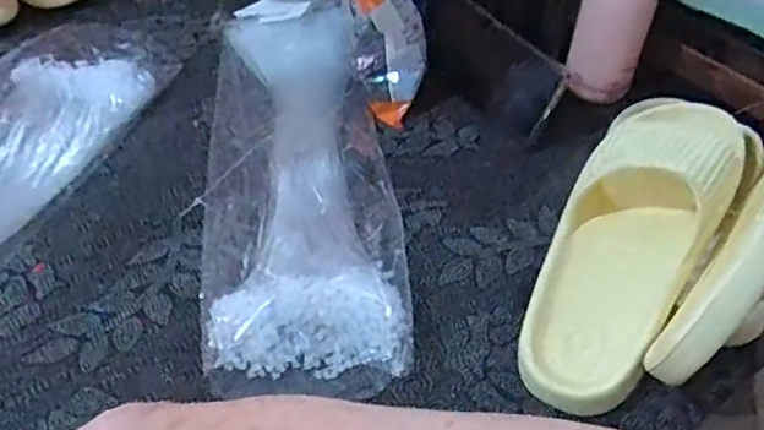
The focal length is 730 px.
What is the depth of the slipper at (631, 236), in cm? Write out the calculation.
Opposite edges: (700, 103), (549, 405)
Actual size parallel to the image plane ≈ 22.6 cm
Size in the image = √((700 − 549)² + (405 − 103)²) = 338 px
Distance = focal length × actual size / size in the image = 730 × 22.6 / 338 = 48.8 cm
